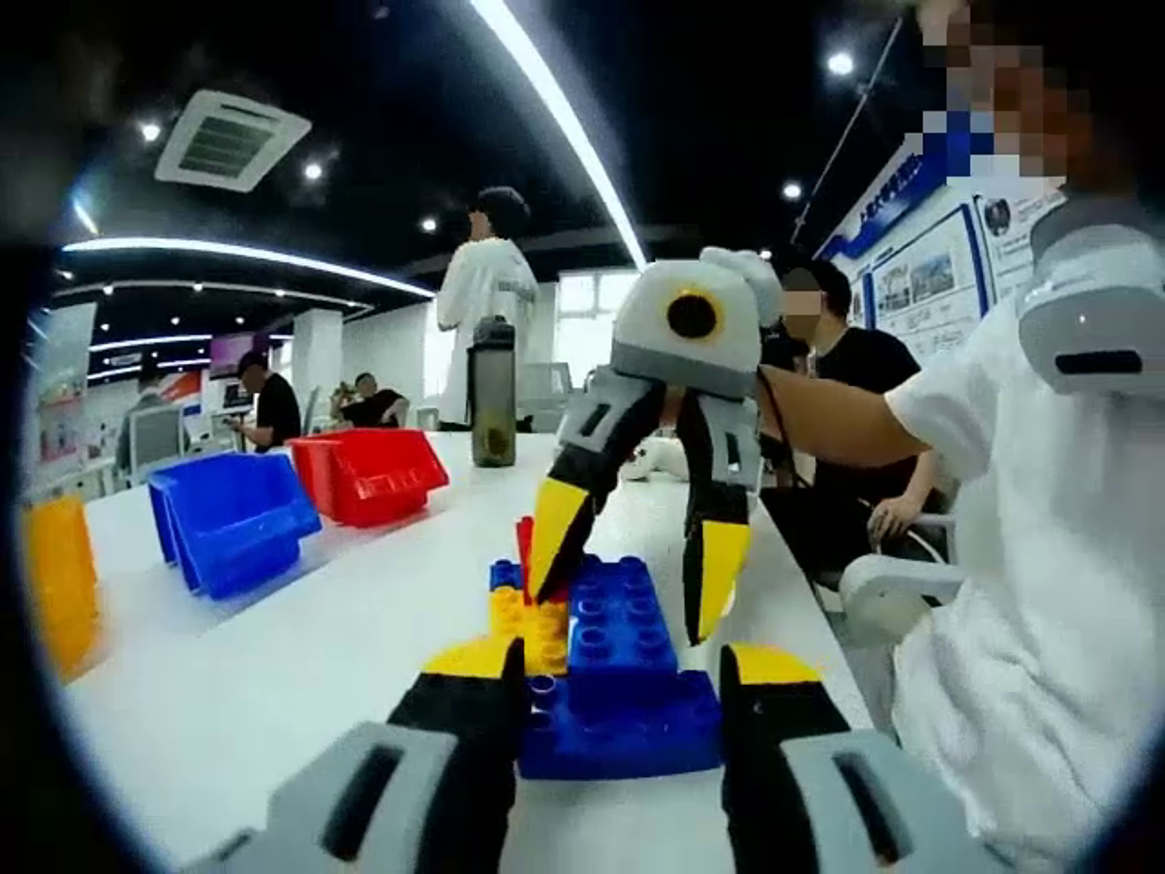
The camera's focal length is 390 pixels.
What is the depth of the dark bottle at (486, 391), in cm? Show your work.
Physical size ~ 7.6 cm
Edge pixels: (468, 391), (516, 391)
Size in pixels = 516 - 468 = 48 px
Depth = focal length * physical size / size in pixels = 390 * 7.6 / 48 = 61.8 cm
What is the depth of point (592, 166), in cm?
214.1
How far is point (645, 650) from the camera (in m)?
0.106
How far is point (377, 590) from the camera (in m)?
0.200
